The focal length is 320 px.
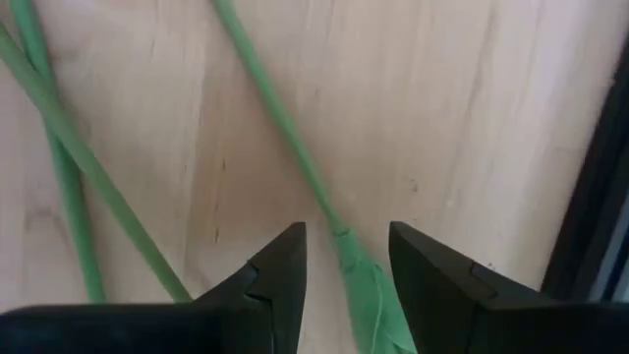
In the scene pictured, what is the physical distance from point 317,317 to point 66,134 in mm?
108

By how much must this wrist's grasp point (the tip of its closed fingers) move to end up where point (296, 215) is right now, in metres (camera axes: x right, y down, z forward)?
(-0.018, -0.005, 0.008)

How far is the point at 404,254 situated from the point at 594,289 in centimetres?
11.0

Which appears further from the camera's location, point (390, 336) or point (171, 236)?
point (390, 336)

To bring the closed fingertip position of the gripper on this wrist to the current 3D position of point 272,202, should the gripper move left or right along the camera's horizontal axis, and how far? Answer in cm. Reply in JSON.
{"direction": "left", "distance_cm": 2.6}

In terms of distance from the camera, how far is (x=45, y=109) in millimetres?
92

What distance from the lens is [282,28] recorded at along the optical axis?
0.102m

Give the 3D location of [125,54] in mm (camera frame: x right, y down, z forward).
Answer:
(-57, -37, 94)

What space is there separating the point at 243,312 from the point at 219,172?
6.7cm

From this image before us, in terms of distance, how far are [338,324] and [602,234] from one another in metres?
0.119

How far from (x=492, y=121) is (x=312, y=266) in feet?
0.303

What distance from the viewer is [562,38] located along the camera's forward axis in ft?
0.411

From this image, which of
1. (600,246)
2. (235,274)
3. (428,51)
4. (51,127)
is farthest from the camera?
(600,246)

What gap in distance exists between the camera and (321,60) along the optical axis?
0.107 metres

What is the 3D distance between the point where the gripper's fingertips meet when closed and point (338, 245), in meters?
0.016

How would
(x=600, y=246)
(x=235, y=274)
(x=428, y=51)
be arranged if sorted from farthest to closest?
1. (x=600, y=246)
2. (x=428, y=51)
3. (x=235, y=274)

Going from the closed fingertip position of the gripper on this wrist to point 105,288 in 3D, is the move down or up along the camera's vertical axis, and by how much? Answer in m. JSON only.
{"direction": "down", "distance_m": 0.019}

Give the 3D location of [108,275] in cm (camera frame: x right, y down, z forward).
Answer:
(-7.0, 3.3, 10.6)

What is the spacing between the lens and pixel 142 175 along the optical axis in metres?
0.102

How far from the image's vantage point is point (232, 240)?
11.4 centimetres

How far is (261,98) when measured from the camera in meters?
0.105

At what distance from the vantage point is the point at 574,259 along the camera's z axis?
0.140 meters

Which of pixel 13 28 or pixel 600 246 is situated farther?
pixel 600 246

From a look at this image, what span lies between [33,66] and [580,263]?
21.4 cm

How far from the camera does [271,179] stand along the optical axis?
112 mm

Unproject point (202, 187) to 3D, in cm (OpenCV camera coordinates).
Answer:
(-3.8, 0.3, 10.7)

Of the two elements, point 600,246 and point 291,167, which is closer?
point 291,167
